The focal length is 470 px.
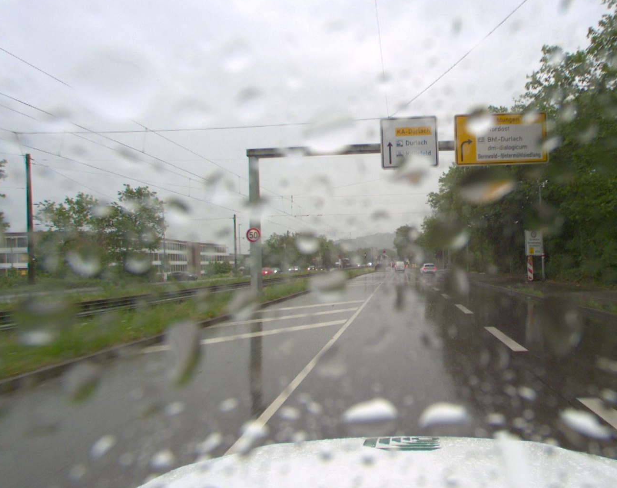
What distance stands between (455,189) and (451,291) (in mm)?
4051

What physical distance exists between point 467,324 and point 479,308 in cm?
80

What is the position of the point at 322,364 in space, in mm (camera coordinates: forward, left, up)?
(7183, -277, -1829)

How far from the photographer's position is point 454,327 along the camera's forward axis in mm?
17653

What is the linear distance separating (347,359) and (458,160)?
41.3 feet

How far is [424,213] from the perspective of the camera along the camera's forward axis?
1821 centimetres

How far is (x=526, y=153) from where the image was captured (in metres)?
17.1

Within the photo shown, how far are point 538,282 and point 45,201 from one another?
4452cm

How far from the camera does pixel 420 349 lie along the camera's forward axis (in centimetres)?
1788

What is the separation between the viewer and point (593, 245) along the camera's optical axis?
21.9 metres

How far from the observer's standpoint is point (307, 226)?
19.7 meters

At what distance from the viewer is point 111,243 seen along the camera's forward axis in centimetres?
5766

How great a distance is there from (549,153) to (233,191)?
12590 millimetres

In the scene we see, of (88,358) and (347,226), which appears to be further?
(347,226)

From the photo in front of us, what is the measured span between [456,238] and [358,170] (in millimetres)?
4759

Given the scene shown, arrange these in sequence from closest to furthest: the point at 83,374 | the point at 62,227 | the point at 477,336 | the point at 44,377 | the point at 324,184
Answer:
the point at 44,377
the point at 83,374
the point at 477,336
the point at 324,184
the point at 62,227

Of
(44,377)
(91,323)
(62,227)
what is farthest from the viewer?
(62,227)

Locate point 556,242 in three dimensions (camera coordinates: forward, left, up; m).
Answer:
(26.98, -15.66, 0.16)

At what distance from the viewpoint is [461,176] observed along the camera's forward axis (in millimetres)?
17795

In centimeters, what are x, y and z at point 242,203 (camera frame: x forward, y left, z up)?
(1961, 243, 159)

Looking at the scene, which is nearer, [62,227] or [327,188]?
[327,188]

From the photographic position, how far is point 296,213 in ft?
64.6

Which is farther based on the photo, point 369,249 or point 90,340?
point 369,249
